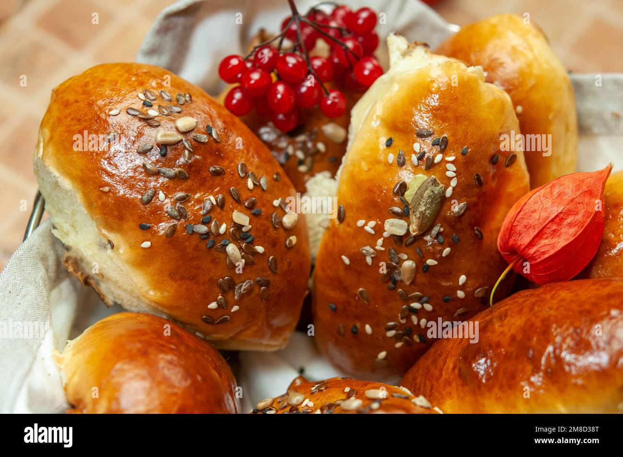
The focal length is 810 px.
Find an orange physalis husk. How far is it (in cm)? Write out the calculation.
Position in the image: (556, 228)
Edges: (492, 300), (612, 165)
Size in the image = sqrt((612 - 492)**2 + (300 - 165)**2) = 181 px
Physical size ~ 5.3 cm
Depth = focal length * physical size / size in the image = 810 * 5.3 / 181 = 23.7 cm
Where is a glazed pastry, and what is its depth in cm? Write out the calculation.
Position in the image: (415, 212)
Edges: (365, 377), (457, 60)
Size in the image = sqrt((457 - 365)**2 + (377 - 60)**2) = 330 px
Physical size ~ 10.1 cm
Depth = focal length * physical size / size in the image = 810 * 10.1 / 330 = 24.8 cm
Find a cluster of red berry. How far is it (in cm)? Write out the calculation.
Position in the image: (305, 71)
Edges: (224, 103), (375, 33)
Size in the image = sqrt((375 - 224)**2 + (103 - 33)**2) = 166 px
Physical size ~ 5.5 cm
Depth = focal length * physical size / size in the image = 810 * 5.5 / 166 = 26.8 cm
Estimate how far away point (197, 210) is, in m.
0.235
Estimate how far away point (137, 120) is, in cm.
23.2
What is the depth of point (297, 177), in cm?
27.8
